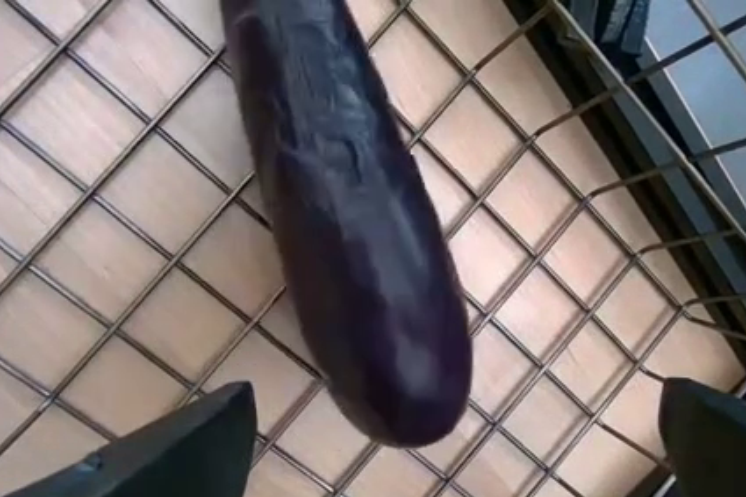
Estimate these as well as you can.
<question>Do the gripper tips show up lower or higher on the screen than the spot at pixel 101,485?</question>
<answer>Higher.</answer>
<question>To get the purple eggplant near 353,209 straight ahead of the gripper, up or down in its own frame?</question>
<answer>Up.</answer>
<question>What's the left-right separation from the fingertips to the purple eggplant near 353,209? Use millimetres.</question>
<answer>Left by 20 mm.</answer>
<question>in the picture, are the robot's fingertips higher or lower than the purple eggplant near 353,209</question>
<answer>Lower.</answer>
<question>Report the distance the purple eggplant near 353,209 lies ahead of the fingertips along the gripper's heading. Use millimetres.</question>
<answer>Approx. 43 mm.</answer>
